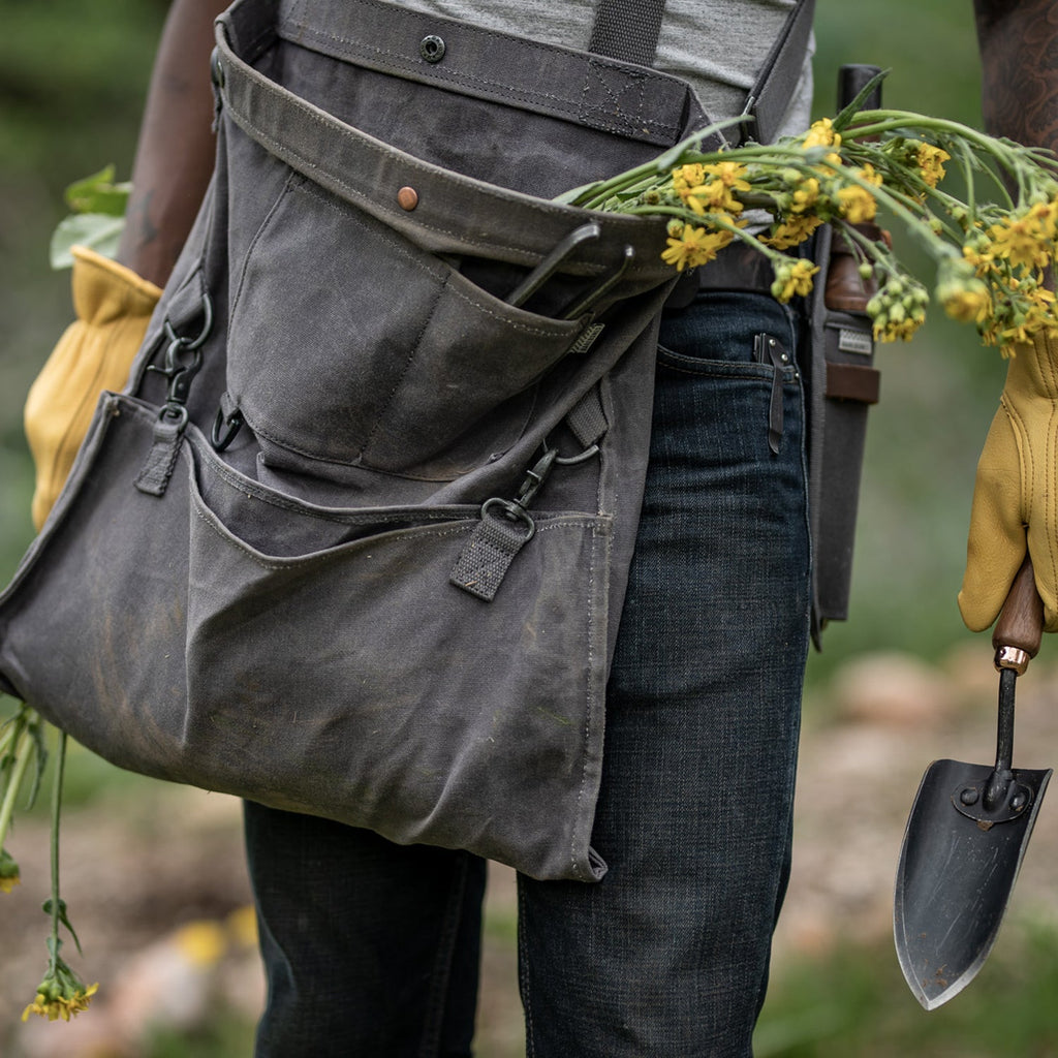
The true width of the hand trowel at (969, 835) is 0.07 m.
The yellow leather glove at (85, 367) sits 1.30 m from the camera.
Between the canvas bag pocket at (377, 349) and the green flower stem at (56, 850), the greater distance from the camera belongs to the green flower stem.
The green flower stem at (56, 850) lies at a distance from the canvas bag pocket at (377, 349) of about 0.48 m.
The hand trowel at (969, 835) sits 1.17 m from the camera.
